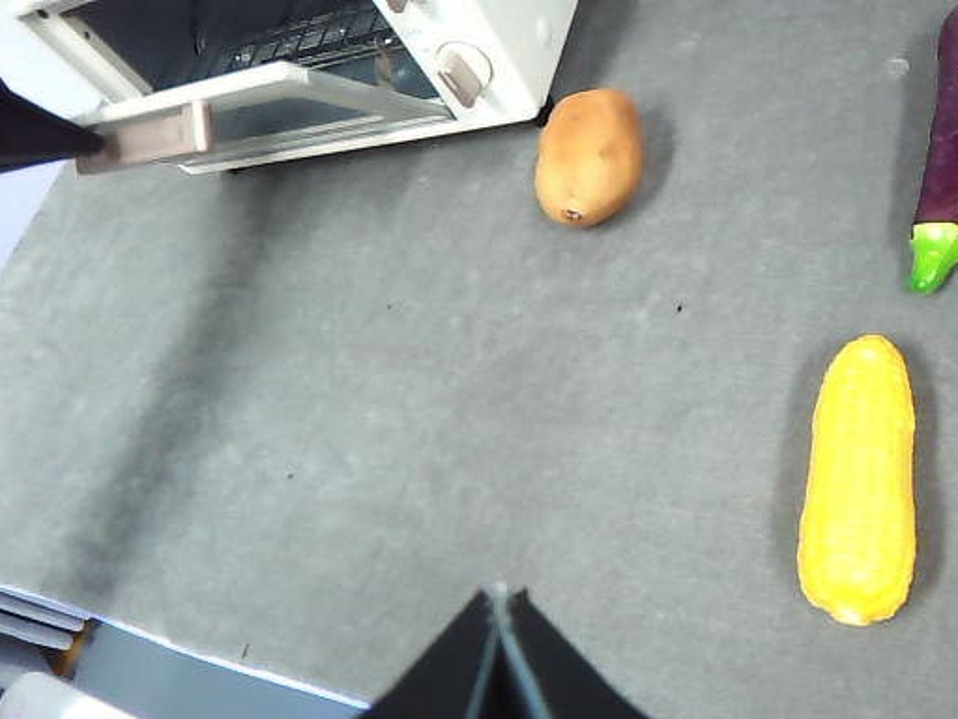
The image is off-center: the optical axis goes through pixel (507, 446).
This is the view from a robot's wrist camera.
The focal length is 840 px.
Input: Roughly where is the corn relative to the camera, in cm? Use x right, y down, z forward for the axes and give x, y, z.
Output: 14.0, 4.5, 34.0
Input: Assuming the axes x right, y down, z forward, what is the location of the potato in cm relative to the camera?
Output: 4.8, -17.3, 48.6
